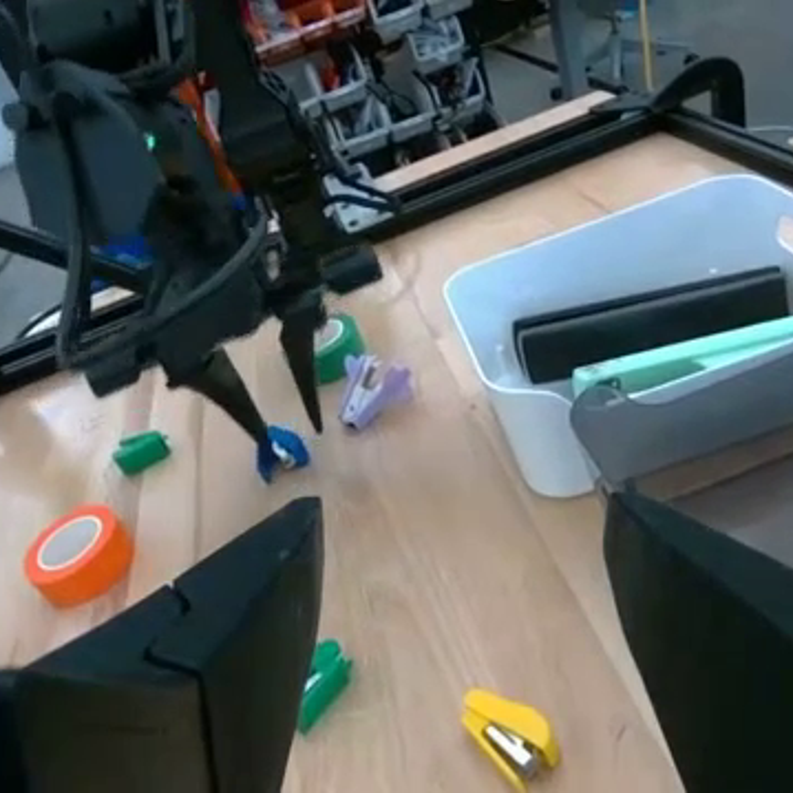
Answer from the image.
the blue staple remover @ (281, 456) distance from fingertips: 361 millimetres
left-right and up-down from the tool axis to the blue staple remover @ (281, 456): left 84 millimetres; down 140 millimetres
